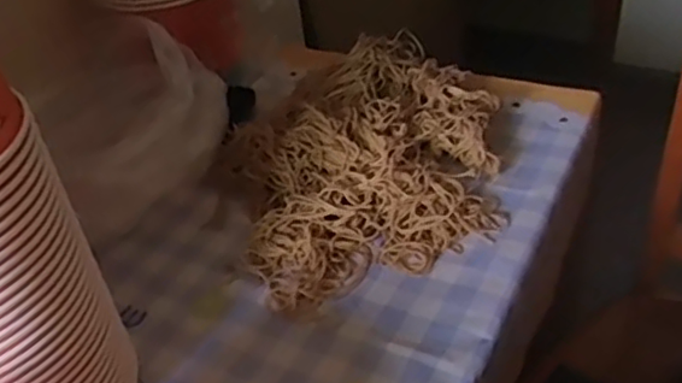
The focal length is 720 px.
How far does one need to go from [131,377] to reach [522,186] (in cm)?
40.2

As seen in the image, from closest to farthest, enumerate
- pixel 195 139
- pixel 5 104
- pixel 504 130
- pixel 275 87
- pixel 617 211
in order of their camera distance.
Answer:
pixel 5 104, pixel 195 139, pixel 504 130, pixel 275 87, pixel 617 211

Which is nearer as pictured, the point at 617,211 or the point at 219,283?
the point at 219,283

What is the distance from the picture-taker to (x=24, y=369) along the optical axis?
17.34 inches

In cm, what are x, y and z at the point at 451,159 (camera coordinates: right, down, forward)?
(11.3, -3.3, 73.5)

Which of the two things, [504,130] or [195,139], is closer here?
[195,139]

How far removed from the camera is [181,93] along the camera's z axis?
676 millimetres

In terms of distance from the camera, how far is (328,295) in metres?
0.60

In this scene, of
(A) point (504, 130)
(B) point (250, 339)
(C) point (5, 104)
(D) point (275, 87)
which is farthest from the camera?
(D) point (275, 87)

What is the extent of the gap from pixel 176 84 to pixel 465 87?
0.30 m

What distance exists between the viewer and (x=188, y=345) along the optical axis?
579 millimetres

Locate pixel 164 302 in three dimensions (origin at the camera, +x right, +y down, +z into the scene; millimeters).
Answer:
(-152, 96, 618)

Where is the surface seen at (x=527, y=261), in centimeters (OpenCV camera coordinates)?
(16.2, 6.1, 62.4)

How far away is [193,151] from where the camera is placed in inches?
26.86

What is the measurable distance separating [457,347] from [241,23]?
0.49 m

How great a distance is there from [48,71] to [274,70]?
0.893 feet

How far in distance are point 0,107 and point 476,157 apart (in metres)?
0.44

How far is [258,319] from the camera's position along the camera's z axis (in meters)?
0.59

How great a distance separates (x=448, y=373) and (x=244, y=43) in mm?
512

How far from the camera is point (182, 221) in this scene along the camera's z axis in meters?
0.71

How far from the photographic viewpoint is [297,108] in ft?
2.33

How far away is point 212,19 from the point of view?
830mm
